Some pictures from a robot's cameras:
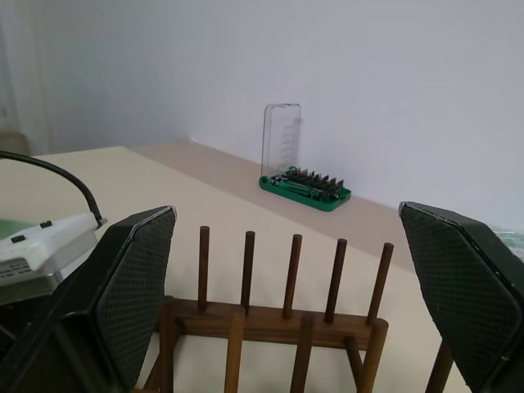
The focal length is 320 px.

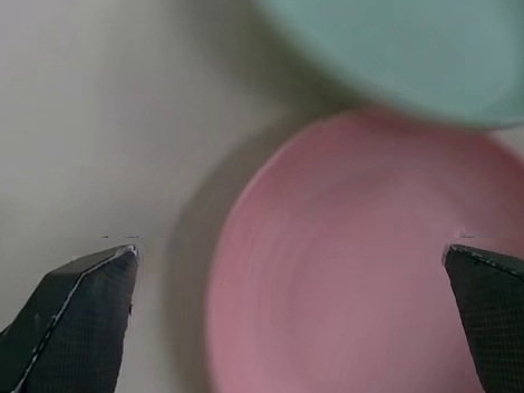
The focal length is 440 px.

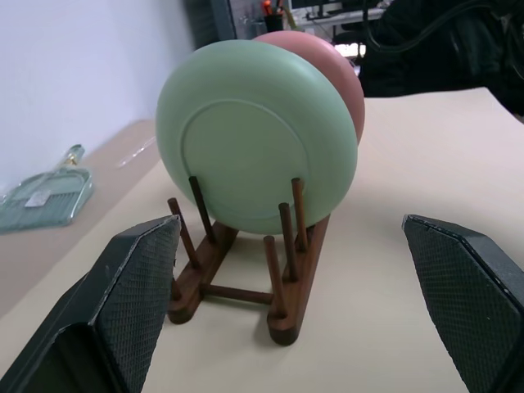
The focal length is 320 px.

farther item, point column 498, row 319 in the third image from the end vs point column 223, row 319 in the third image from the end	point column 223, row 319 in the third image from the end
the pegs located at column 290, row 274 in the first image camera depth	24.2 cm
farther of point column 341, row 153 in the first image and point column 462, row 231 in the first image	point column 341, row 153 in the first image
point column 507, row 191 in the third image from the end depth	47.9 cm
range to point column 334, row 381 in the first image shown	24.2 cm
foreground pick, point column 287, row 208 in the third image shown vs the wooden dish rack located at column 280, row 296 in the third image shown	the wooden dish rack located at column 280, row 296 in the third image shown
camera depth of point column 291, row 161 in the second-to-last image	19.3 cm
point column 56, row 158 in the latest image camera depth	59.4 cm
